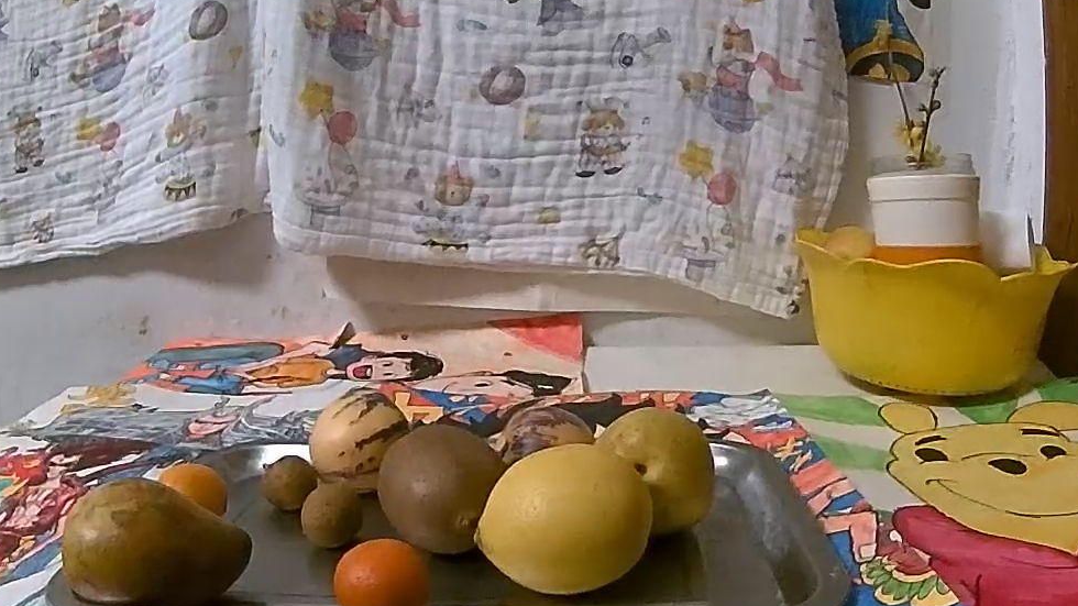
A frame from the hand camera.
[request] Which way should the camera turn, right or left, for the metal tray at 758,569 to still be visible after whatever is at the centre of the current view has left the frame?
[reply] right
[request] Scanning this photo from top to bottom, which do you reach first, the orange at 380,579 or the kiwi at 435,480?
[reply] the kiwi
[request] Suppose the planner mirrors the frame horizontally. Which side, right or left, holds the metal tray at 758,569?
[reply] left
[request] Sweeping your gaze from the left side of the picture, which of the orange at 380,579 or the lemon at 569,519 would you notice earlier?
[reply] the orange
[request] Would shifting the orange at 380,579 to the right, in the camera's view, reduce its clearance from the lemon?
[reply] yes
